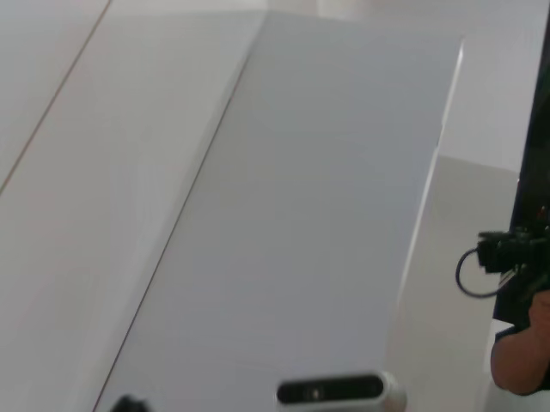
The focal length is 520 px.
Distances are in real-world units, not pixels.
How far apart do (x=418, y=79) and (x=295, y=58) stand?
22.8cm

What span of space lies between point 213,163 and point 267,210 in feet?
0.451

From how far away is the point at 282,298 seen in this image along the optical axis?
811mm

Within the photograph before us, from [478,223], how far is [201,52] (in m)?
1.516

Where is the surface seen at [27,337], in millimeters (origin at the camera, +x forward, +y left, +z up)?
(597, 273, -146)

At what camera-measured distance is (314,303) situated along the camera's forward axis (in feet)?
2.630

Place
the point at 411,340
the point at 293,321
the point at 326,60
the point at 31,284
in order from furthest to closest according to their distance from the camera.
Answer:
the point at 411,340 → the point at 326,60 → the point at 293,321 → the point at 31,284

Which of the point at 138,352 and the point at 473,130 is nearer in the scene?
the point at 138,352

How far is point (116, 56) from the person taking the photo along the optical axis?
2.010 ft

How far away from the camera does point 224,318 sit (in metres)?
0.812

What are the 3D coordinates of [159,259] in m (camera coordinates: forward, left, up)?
(0.870, 0.183, -0.085)

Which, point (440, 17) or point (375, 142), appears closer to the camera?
point (375, 142)

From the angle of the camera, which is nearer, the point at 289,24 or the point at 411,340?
the point at 289,24

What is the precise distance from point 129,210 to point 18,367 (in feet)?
0.790

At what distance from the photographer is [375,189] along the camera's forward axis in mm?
862

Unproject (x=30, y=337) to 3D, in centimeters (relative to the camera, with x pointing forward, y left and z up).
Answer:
(60.2, 27.2, -14.7)

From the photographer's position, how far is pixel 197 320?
32.23 inches

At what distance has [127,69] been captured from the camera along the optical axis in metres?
0.641

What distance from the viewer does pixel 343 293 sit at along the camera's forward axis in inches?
31.55

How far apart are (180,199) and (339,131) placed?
0.979 ft

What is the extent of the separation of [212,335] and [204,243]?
5.97 inches

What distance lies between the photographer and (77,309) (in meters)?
0.680

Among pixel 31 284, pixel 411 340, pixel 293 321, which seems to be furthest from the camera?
pixel 411 340
